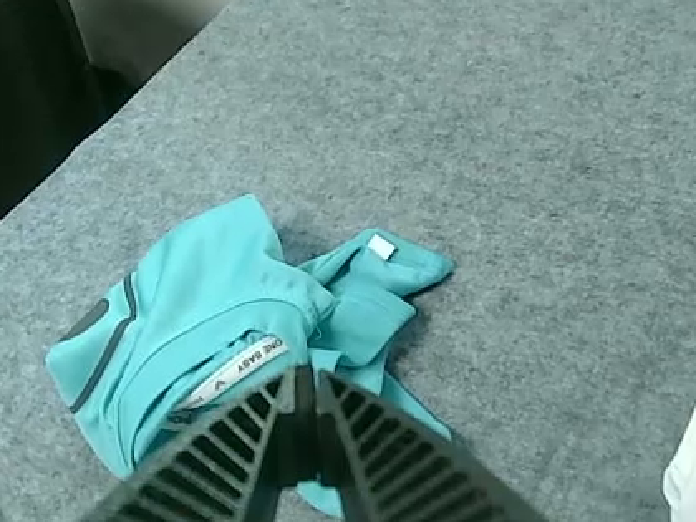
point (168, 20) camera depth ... 36.0 in
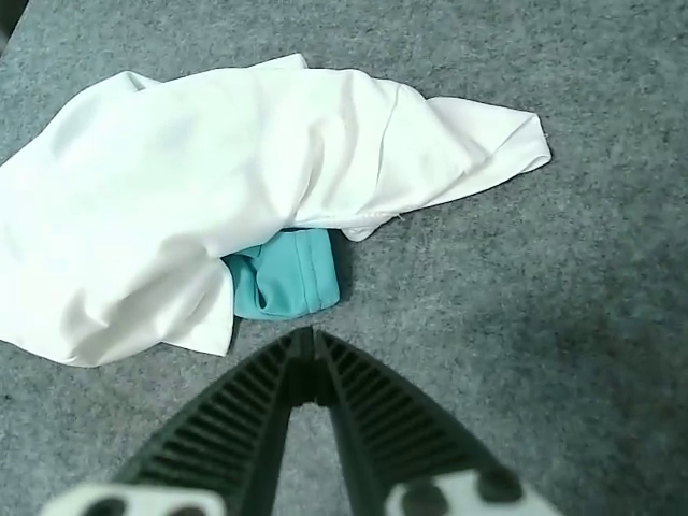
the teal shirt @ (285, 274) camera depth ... 10.0 in
